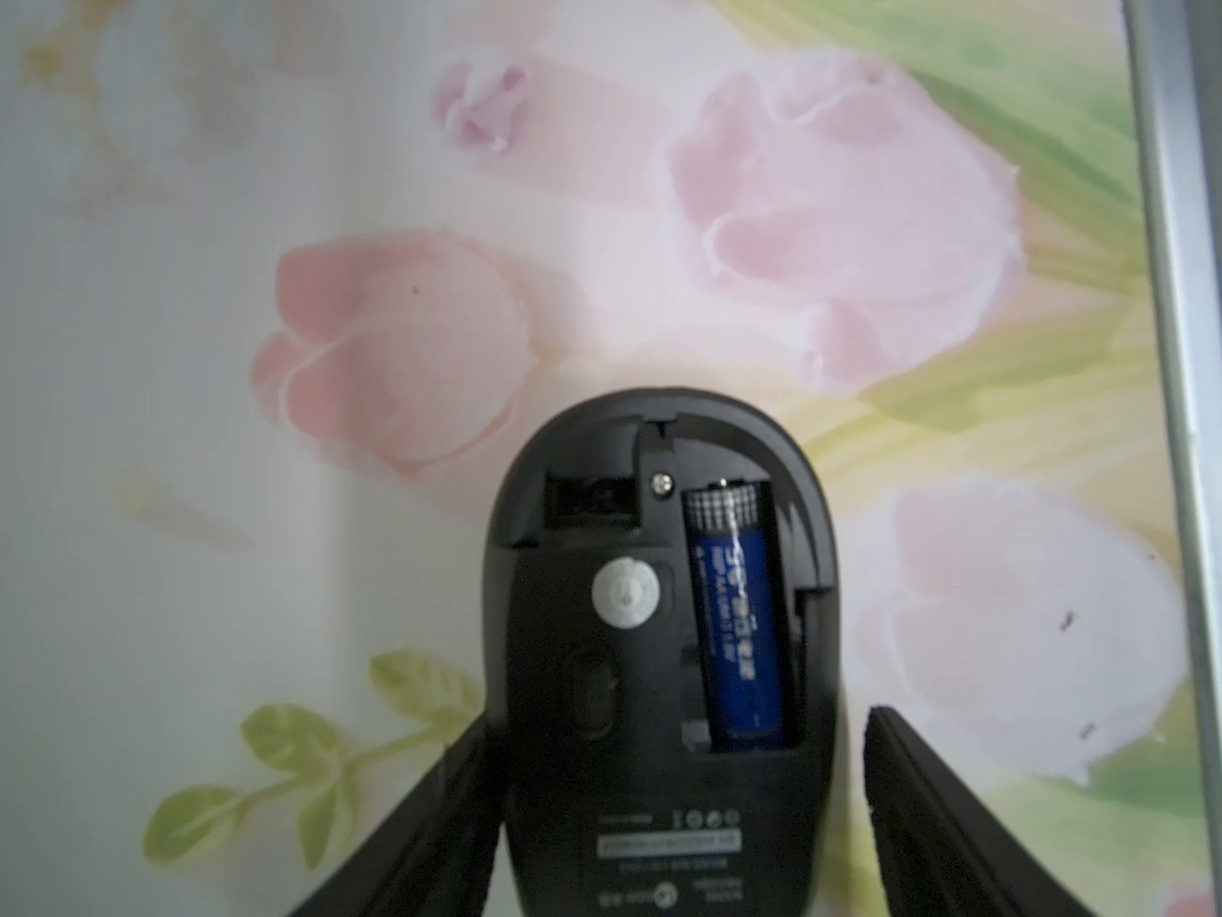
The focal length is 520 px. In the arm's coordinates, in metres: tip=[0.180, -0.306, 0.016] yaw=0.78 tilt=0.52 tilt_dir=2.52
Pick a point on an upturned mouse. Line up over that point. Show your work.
Upturned mouse: pixel (583, 620)
Spot straight below the gripper: (687, 737)
Error right in the image ≈ -0.013 m
Error up in the image ≈ 0.025 m
Image right, in the arm's axes = (cos(yaw), sin(yaw)) = (cos(0.78), sin(0.78)) = (0.711, 0.703)
Image up, in the arm's axes = (-sin(yaw), cos(yaw)) = (-0.703, 0.711)
Move = error right * image right + error up * image up = -0.013 * (0.711, 0.703) + 0.025 * (-0.703, 0.711) = (-0.027, 0.009) m
Target = tip + move = (0.180, -0.306) + (-0.027, 0.009) = (0.153, -0.297) m
Length of the move = sqrt((-0.027)^2 + 0.009^2) = 0.028 m
Lined up before moving (within 0.02 m)? 0.028 >= 0.02, so no
